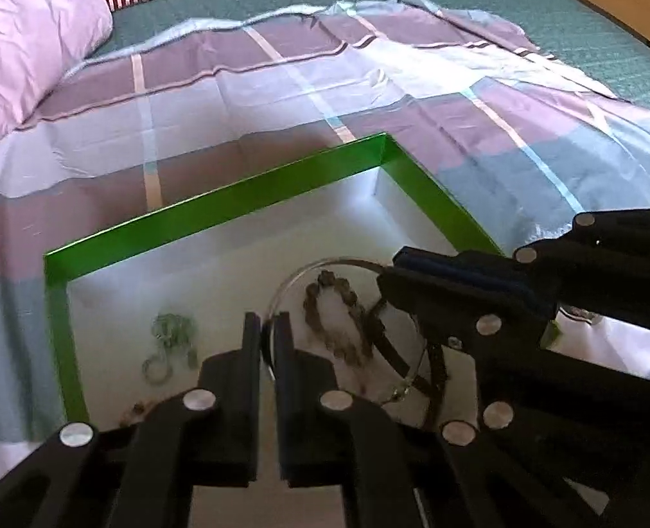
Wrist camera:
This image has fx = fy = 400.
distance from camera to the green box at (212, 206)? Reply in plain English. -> The depth of the green box at (212, 206) is 10.4 inches.
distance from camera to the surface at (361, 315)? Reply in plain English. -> The depth of the surface at (361, 315) is 11.2 inches.
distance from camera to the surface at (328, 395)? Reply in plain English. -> The depth of the surface at (328, 395) is 3.3 inches.
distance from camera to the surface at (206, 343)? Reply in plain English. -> The depth of the surface at (206, 343) is 10.6 inches.
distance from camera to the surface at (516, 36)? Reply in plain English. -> The depth of the surface at (516, 36) is 23.7 inches.
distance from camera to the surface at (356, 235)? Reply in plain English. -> The depth of the surface at (356, 235) is 13.0 inches.
